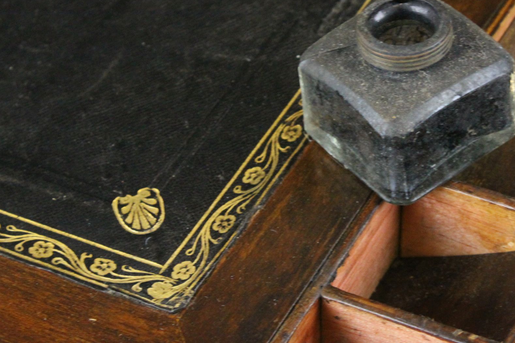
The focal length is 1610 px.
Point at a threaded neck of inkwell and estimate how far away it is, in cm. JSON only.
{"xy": [404, 33], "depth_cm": 45.9}
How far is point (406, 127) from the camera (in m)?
0.443
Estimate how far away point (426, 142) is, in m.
0.453
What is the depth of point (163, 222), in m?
0.471
